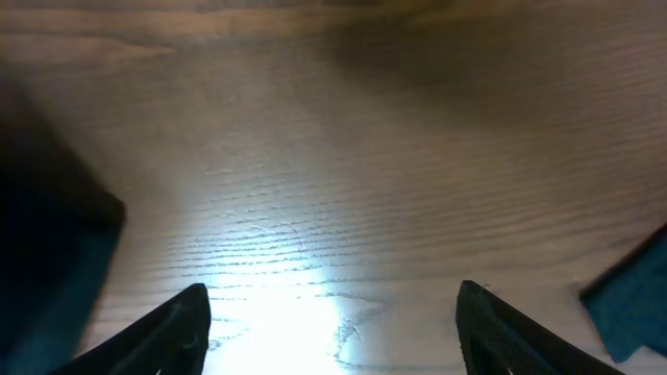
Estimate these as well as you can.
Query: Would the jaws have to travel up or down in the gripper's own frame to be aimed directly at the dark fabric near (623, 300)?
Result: down
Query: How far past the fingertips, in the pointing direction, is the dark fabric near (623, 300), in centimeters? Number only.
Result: 10.5
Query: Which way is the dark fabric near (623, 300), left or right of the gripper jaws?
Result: right
